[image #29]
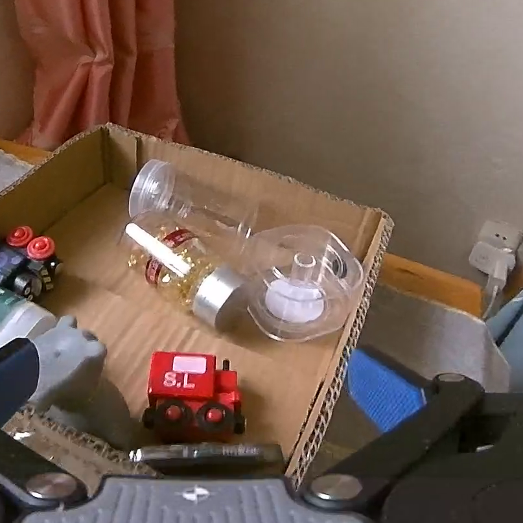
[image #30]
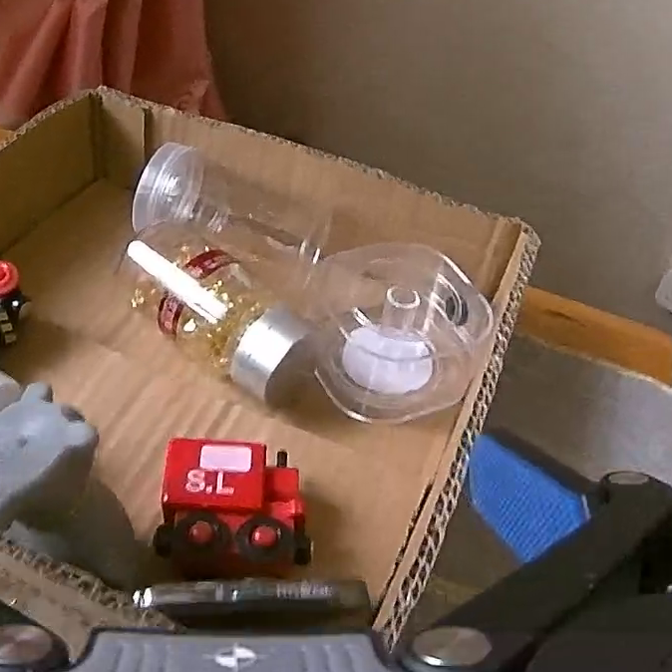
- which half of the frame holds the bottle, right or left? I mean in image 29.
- Left.
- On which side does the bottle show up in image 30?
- Left.
